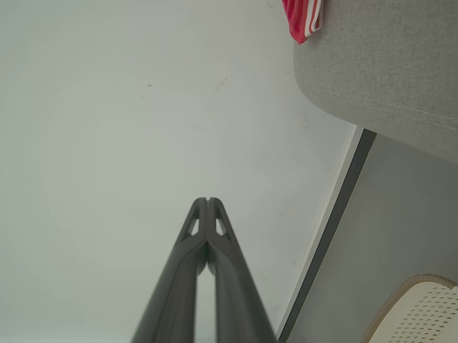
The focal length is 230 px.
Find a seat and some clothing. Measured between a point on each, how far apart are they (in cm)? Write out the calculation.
Seat: at (407, 71), depth ≈ 17.3 cm
Clothing: at (303, 17), depth ≈ 26.4 cm
Difference across the image ≈ 11.8 cm
Depth difference = 26.4 - 17.3 = 9.1 cm
Total distance = √(difference across the image² + depth difference²) = √(11.8² + 9.1²) = 14.9 cm
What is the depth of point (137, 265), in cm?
78.2
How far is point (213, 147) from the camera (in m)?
0.606
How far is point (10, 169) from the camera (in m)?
0.599
